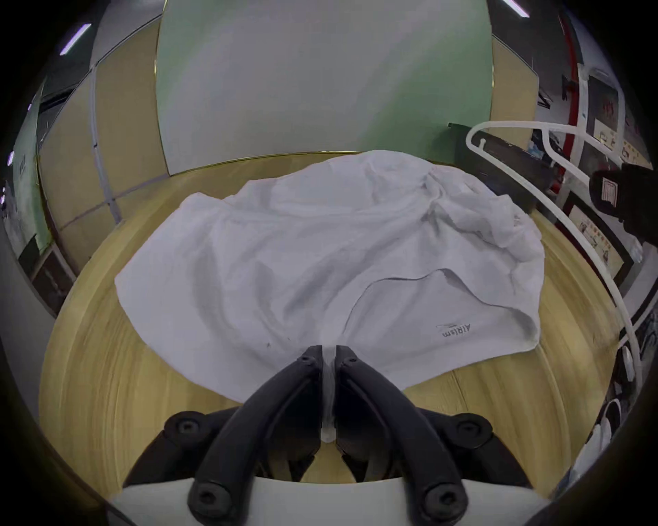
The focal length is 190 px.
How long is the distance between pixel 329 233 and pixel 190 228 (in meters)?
0.16

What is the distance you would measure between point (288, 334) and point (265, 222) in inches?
4.82

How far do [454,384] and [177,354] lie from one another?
204mm

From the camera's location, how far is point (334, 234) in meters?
0.19

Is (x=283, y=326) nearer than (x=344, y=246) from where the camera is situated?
Yes

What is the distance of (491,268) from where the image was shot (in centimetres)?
16.2

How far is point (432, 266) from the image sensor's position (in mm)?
166

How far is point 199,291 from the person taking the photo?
0.468ft

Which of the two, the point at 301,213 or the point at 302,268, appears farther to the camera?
the point at 301,213

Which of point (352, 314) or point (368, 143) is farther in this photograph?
point (368, 143)

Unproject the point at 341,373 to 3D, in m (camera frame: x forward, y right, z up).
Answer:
(0.078, 0.006, -0.049)

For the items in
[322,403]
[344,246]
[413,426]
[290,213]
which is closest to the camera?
[413,426]

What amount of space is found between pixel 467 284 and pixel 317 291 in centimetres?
13.8

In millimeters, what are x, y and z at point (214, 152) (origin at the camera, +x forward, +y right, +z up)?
(462, -349, 336)

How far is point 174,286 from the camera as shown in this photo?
0.471ft

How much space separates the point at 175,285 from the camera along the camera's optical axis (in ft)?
0.47

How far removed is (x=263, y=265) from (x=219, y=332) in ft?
0.22

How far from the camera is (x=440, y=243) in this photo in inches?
7.39

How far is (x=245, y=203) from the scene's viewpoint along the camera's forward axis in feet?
0.76

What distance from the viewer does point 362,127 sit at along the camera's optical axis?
0.47 metres

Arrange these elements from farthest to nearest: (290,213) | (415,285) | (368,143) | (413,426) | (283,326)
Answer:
1. (368,143)
2. (290,213)
3. (415,285)
4. (283,326)
5. (413,426)

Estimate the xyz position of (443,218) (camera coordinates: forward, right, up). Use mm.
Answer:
(209, 140, 56)

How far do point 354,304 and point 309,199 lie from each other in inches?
6.96
